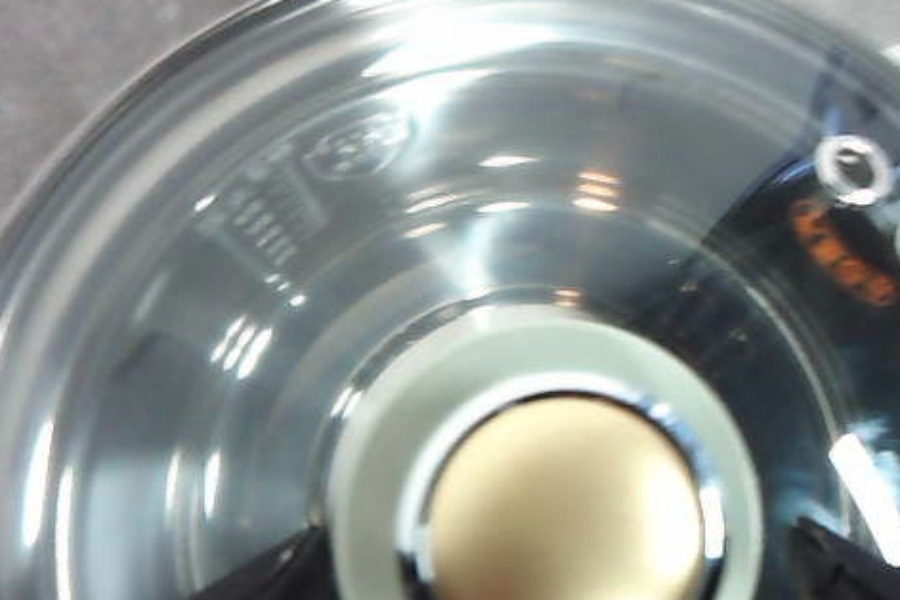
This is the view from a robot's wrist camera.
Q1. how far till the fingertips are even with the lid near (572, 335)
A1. 12 mm

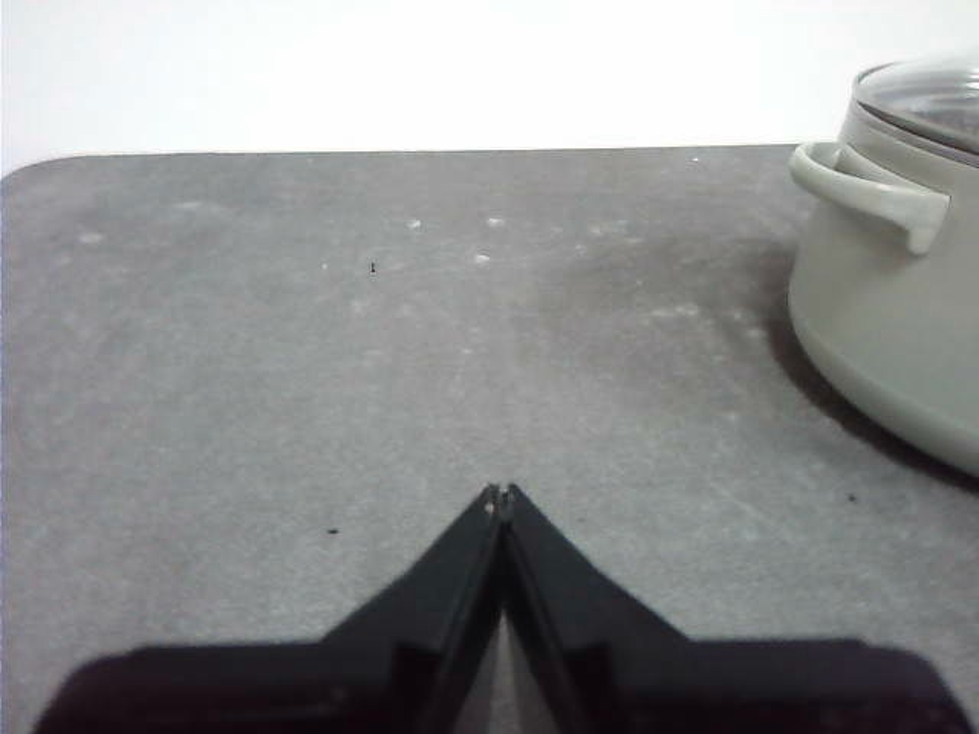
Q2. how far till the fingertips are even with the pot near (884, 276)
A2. 180 mm

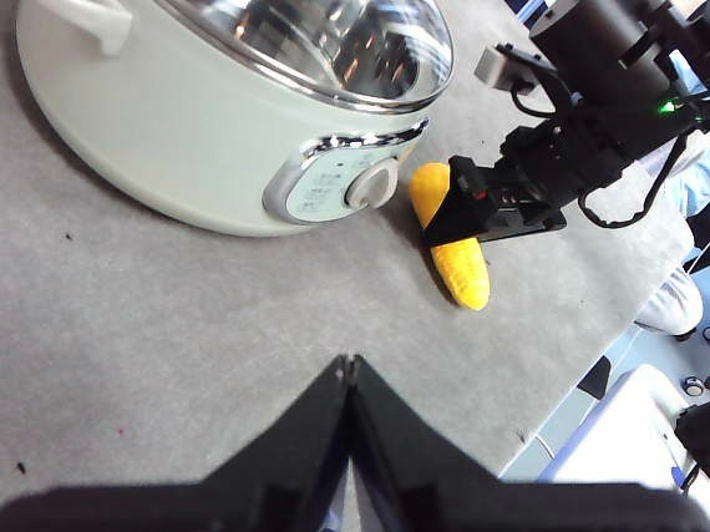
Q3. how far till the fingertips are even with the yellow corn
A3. 316 mm

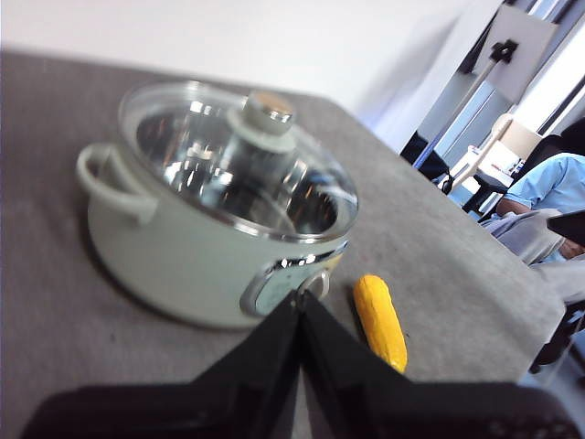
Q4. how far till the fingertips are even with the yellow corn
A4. 333 mm

